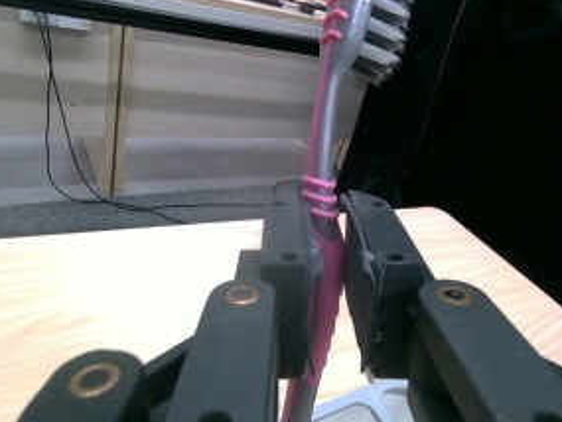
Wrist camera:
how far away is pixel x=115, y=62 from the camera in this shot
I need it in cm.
128.1 cm.
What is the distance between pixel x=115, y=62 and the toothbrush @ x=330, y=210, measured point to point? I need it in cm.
136.3 cm.
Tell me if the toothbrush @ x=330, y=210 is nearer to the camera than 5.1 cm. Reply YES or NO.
NO.
